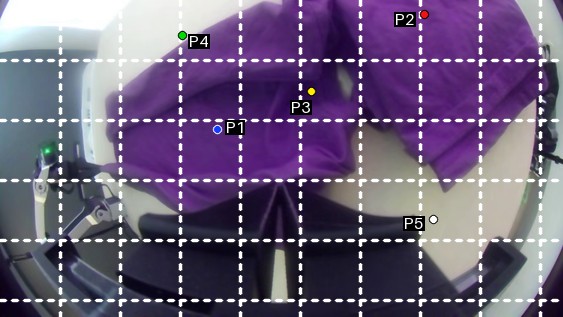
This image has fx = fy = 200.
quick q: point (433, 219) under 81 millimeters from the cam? No
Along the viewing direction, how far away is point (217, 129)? 258 millimeters
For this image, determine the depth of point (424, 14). 115 millimeters
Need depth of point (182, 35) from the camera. 280 millimeters
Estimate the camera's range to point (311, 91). 187 millimeters
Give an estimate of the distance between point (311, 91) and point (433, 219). 201 millimeters
